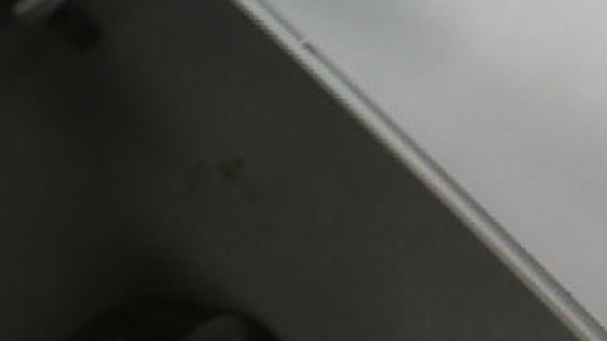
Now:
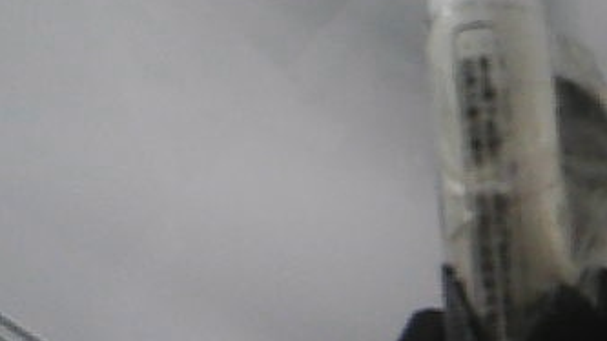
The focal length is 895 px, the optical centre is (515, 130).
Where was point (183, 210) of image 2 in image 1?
[540, 10]
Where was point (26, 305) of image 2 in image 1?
[379, 76]
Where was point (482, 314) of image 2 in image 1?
moved
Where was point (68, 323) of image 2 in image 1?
[407, 92]
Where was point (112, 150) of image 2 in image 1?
out of view
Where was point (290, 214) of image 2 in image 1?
out of view
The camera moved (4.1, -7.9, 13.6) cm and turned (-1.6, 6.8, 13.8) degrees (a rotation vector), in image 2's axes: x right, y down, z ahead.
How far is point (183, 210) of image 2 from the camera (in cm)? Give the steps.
Same point in image 1: (540, 10)
Lens distortion: small
Without the rotation = (540, 10) rotated by (1.6, -6.8, -13.8) degrees = (402, -6)
Disparity in x = 402 − 183 = 219 px
Pixels from centre = 402 − 515 = -113 px
Depth = (focal length × move right − pixels from centre × move ahead) ÷ disparity = (895 × 4.1 − (-113) × 13.6) ÷ 219 = (3669.5 − (-1536.8)) ÷ 219 = 5206.3 ÷ 219 = 23.8 cm
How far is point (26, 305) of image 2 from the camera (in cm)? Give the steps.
Same point in image 1: (379, 76)
Lens distortion: small
Without the rotation = (379, 76) rotated by (1.6, -6.8, -13.8) degrees = (256, 97)
Disparity in x = 256 − 26 = 230 px
Pixels from centre = 256 − 515 = -259 px
Depth = (focal length × move right − pixels from centre × move ahead) ÷ disparity = (895 × 4.1 − (-259) × 13.6) ÷ 230 = (3669.5 − (-3522.4)) ÷ 230 = 7191.9 ÷ 230 = 31.3 cm
